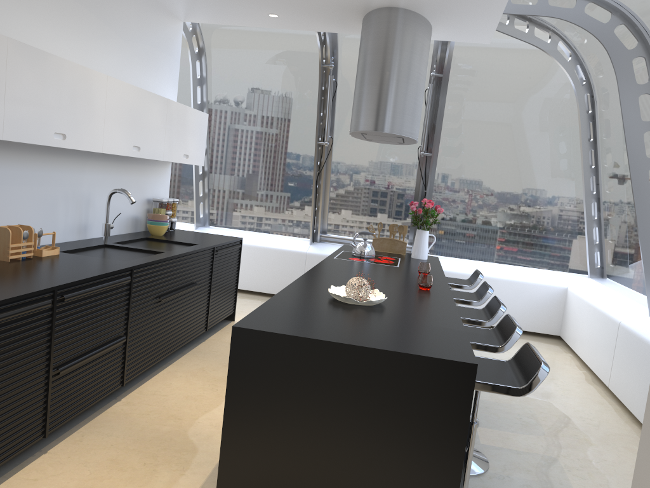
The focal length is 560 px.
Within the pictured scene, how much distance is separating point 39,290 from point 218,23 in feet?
12.2

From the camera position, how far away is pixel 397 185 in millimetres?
6917

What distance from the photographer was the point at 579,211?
6624 millimetres

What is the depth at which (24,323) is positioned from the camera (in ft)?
8.29

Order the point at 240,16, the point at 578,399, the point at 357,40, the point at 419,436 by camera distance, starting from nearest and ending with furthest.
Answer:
the point at 419,436, the point at 578,399, the point at 240,16, the point at 357,40

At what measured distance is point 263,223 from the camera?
744 cm

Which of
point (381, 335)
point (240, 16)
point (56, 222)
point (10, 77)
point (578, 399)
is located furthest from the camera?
point (240, 16)

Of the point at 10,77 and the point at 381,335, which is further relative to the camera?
the point at 10,77

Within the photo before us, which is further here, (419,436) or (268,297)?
(268,297)

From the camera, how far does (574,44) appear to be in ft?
18.6

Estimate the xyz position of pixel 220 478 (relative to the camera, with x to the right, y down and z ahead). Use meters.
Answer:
(-0.45, 1.01, 2.42)

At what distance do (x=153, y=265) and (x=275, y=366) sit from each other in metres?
1.72

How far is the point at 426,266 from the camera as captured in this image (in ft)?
14.4

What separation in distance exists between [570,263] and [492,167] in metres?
1.54

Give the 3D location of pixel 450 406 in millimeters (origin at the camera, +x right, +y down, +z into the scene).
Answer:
(498, 645, 2237)

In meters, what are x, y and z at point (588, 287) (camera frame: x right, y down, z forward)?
(2.89, 0.48, 6.18)

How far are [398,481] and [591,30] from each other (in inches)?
155

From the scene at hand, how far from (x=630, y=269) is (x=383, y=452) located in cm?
466

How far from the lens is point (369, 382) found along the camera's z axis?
228 centimetres

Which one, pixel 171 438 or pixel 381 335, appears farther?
pixel 171 438

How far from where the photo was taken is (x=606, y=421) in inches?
162

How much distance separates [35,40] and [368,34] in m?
2.43

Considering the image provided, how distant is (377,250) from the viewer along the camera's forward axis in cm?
583
